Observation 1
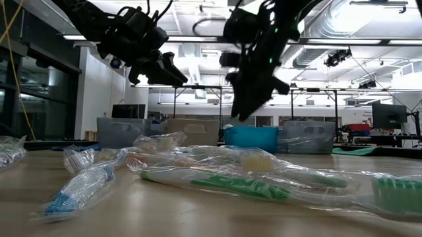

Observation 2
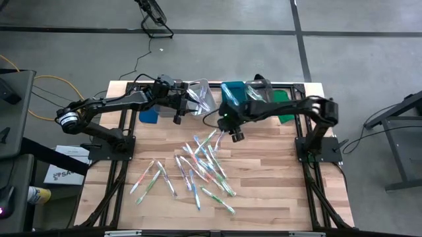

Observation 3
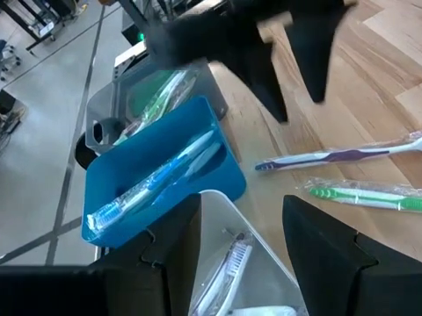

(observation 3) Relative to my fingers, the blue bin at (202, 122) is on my left.
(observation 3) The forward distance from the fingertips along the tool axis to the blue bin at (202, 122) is 27.2 centimetres.
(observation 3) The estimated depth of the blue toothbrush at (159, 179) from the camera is 33.3 centimetres.
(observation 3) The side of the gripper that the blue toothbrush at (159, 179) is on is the left.
